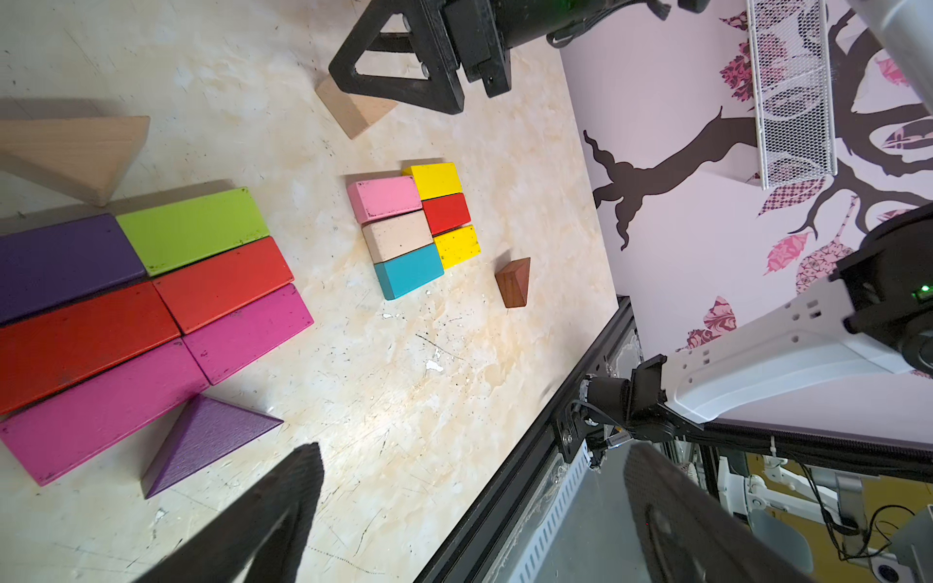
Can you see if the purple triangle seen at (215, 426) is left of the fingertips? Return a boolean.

true

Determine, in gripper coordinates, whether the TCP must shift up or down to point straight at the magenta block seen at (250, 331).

down

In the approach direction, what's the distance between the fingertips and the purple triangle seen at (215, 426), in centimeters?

roughly 5 cm

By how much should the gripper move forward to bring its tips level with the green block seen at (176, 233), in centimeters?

roughly 10 cm

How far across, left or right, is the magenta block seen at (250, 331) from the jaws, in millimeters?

126 mm to the left

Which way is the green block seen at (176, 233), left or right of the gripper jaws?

left

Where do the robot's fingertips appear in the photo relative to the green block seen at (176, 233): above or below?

below

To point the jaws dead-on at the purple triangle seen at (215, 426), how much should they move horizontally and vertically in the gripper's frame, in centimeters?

12 cm to the left, 4 cm down

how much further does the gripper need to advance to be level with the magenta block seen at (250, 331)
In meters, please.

roughly 0.09 m

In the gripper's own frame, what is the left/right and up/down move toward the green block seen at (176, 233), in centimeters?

15 cm to the left, 3 cm up

